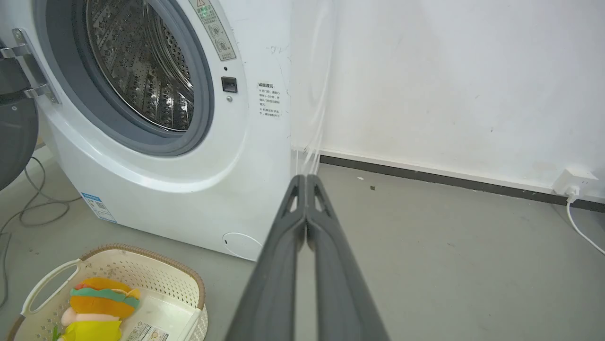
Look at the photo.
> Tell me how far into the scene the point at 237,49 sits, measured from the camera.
approx. 31.2 centimetres
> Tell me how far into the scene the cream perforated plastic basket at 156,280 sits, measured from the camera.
approx. 52.6 centimetres
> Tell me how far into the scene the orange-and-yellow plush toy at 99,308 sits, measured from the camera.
approx. 42.9 centimetres
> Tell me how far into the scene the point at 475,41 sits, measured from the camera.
approx. 63.9 centimetres
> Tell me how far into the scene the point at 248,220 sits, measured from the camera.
approx. 50.0 centimetres
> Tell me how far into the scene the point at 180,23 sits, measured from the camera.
approx. 30.7 centimetres
